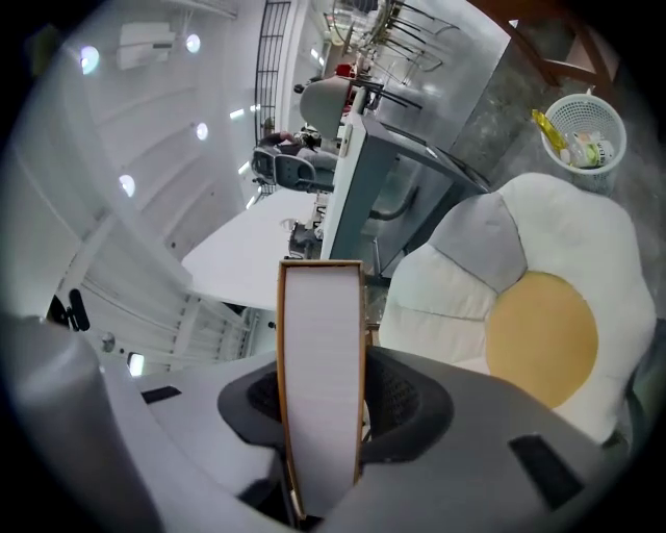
**Question:** How far off is the spot at x=351, y=189 from whoever took this picture in centimetres? Reply in plain English.
**Answer:** 39.1 cm or so.

**Question:** Quick one: the spot at x=445, y=303 or the spot at x=394, y=243, which is farther out from the camera? Reply in plain English.
**Answer:** The spot at x=394, y=243 is more distant.

**Question:** Can you tell if the spot at x=292, y=253 is closer to the camera than the spot at x=328, y=329? Write 1 for yes and 0 for no.
**Answer:** 0

**Question:** Is the spot at x=352, y=400 less than 3 cm from the camera? Write 1 for yes and 0 for no.
**Answer:** 0

